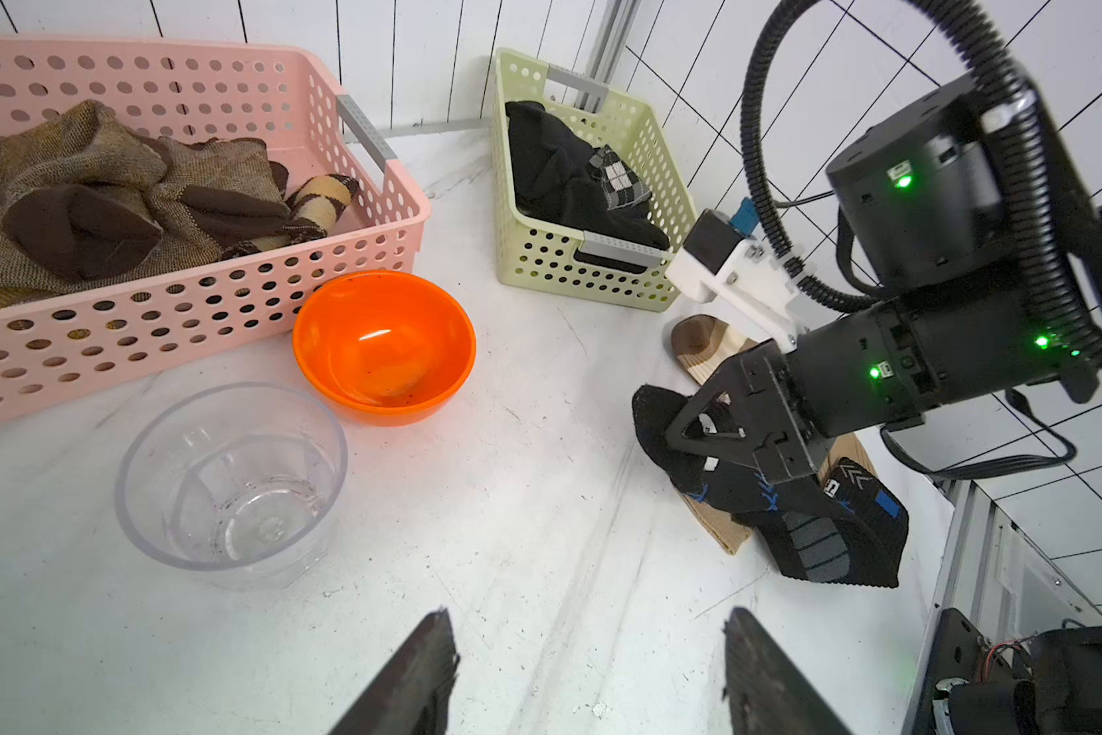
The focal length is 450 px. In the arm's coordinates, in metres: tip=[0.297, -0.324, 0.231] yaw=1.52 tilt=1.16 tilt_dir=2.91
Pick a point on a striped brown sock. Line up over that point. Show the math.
Striped brown sock: pixel (699, 347)
Going straight down, the gripper lands at: (434, 697)
Error right in the image ≈ 0.220 m
Error up in the image ≈ 0.292 m
Image right, in the arm's axes = (cos(yaw), sin(yaw)) = (cos(1.52), sin(1.52)) = (0.051, 0.999)
Image up, in the arm's axes = (-sin(yaw), cos(yaw)) = (-0.999, 0.051)
Move = error right * image right + error up * image up = 0.220 * (0.051, 0.999) + 0.292 * (-0.999, 0.051) = (-0.280, 0.235) m
New position = tip + move = (0.297, -0.324) + (-0.280, 0.235) = (0.017, -0.089) m
Length of the move = sqrt((-0.280)^2 + 0.235^2) = 0.366 m
Lined up before moving (within 0.02 m)? 0.366 >= 0.02, so no
